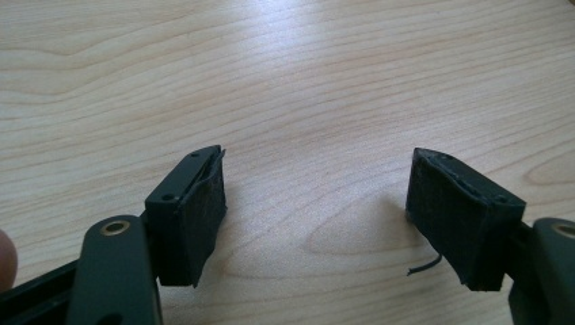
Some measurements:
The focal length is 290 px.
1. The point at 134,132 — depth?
11.8 cm
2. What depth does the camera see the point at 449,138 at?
12.0 cm
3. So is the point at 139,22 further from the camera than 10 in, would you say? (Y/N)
N
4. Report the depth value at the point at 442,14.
16.0 cm
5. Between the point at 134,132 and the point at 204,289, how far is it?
6.9 cm
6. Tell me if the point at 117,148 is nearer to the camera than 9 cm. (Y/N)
N
